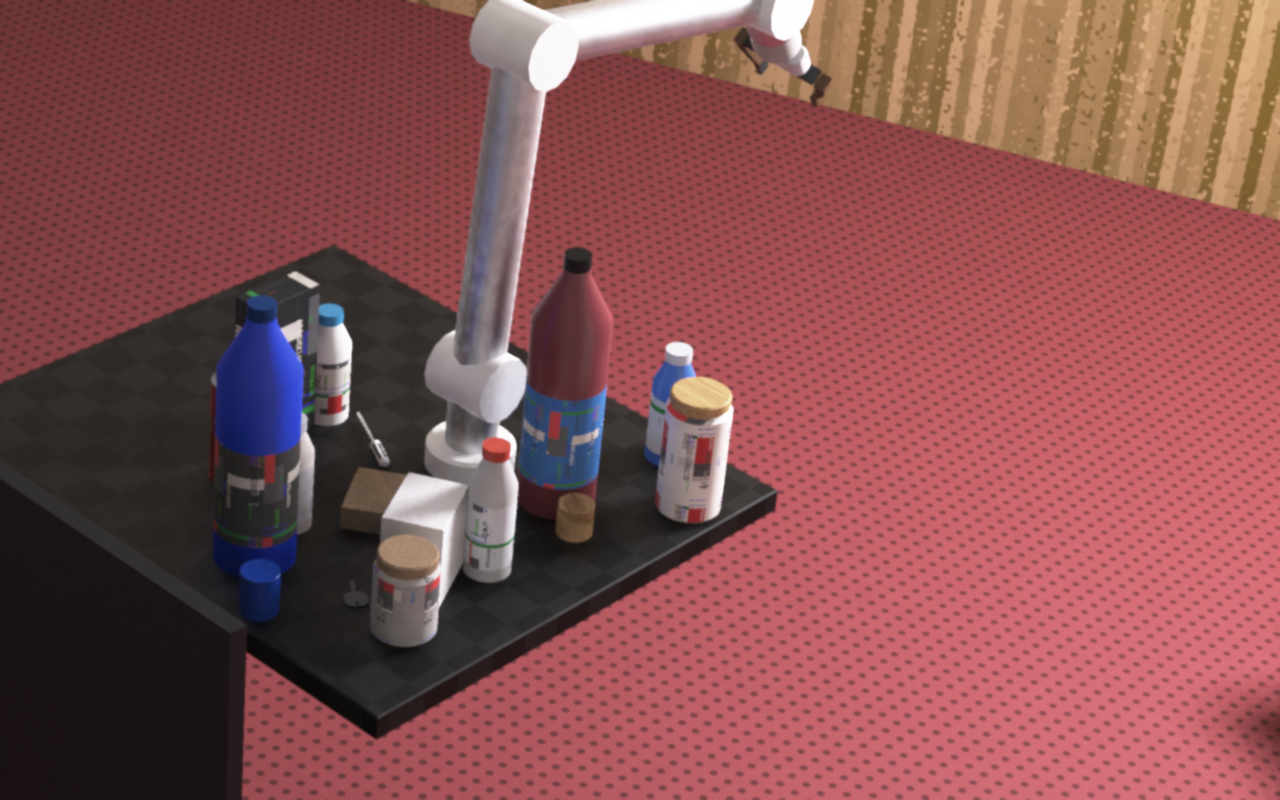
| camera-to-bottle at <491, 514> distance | 3.11 m |
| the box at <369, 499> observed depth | 3.22 m |
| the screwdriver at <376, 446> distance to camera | 3.34 m |
